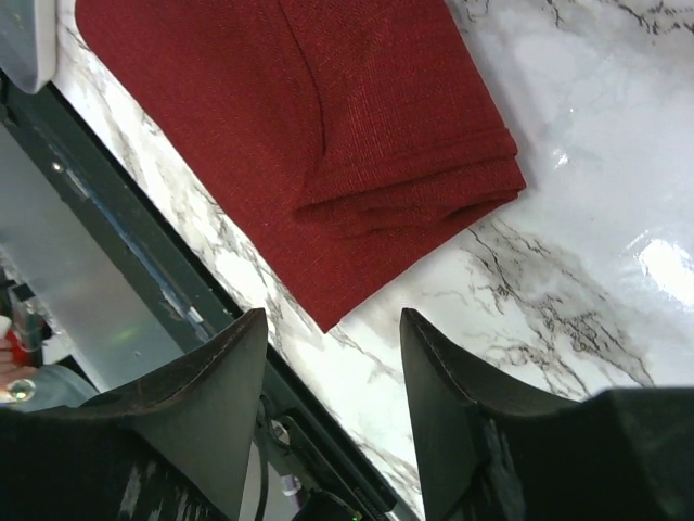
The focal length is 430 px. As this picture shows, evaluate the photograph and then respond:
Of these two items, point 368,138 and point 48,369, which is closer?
point 368,138

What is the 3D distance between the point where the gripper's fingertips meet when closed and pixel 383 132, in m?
0.065

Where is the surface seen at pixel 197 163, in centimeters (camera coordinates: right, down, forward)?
(-9.1, -5.9, 25.3)

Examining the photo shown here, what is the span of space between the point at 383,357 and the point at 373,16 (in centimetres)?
17.7

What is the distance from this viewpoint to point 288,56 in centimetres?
19.1

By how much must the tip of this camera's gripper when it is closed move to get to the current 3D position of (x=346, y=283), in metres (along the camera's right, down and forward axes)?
(0.004, -0.008, 0.080)

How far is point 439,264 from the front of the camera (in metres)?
0.200

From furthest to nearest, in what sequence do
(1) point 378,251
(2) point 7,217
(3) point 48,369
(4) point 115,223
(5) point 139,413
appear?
(3) point 48,369 → (2) point 7,217 → (4) point 115,223 → (1) point 378,251 → (5) point 139,413

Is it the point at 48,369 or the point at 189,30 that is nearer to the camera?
the point at 189,30

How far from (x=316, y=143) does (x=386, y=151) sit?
2.81 inches

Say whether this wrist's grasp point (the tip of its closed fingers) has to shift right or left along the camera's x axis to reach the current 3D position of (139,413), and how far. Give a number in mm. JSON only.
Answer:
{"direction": "left", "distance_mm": 26}

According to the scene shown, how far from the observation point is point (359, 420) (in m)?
0.300

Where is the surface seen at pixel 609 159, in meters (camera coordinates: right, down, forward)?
(0.086, -0.034, 0.139)

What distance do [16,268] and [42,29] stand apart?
0.592 meters

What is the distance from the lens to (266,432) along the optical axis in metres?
0.386

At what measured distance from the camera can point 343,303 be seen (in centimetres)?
23.5

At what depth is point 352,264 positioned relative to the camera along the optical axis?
22.2cm

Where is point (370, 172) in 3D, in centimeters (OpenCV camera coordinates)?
(0.7, -3.0, 14.1)

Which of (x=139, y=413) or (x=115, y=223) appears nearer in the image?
(x=139, y=413)

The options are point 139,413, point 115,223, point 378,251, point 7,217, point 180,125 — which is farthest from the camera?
point 7,217

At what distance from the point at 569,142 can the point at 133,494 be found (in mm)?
154

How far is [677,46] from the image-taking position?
118 mm

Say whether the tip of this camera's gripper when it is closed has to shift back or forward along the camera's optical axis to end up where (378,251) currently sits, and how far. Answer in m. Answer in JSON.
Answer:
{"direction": "forward", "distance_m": 0.059}

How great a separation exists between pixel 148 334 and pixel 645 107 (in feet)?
1.611

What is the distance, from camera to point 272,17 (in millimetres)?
187

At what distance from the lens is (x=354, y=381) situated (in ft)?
0.928

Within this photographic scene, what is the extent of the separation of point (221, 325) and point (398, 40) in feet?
0.951
